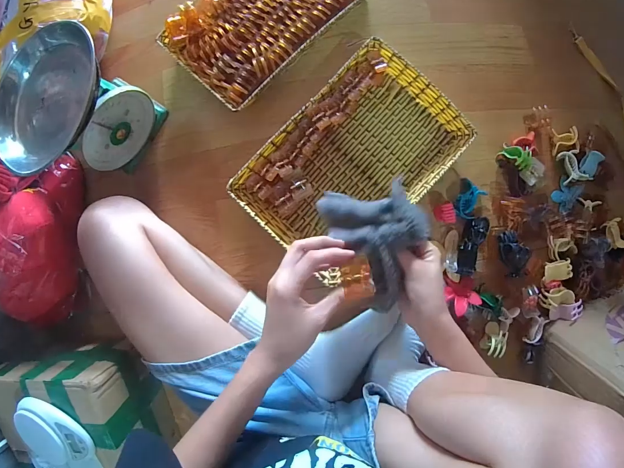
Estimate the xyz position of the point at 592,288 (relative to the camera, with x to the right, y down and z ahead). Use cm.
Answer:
(52.4, 9.8, 49.5)

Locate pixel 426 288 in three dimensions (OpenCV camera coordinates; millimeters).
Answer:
(126, 59, 371)

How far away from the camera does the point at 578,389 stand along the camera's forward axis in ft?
1.133

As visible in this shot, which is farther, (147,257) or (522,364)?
(522,364)

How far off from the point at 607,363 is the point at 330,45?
2.075 feet

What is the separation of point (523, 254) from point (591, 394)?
0.762 feet

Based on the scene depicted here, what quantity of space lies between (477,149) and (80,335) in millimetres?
781

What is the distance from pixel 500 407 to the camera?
8.42 inches

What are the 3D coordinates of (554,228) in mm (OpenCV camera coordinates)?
(405, -11, 485)

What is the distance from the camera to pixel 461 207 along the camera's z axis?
496 mm

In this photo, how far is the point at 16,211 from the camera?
38.7cm

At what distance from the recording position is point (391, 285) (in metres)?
0.390

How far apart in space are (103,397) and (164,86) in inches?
19.57

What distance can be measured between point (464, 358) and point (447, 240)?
210mm

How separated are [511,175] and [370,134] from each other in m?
0.240

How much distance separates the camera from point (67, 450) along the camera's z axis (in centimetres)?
34.9

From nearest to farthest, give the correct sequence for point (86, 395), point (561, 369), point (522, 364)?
point (86, 395) → point (561, 369) → point (522, 364)

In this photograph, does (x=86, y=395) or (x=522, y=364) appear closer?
(x=86, y=395)

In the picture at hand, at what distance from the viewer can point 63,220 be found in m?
0.476

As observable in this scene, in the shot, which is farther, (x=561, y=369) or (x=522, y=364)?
(x=522, y=364)

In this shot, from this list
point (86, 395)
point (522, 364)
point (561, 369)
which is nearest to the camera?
point (86, 395)

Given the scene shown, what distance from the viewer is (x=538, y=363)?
494 mm

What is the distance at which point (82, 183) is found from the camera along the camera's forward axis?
523mm
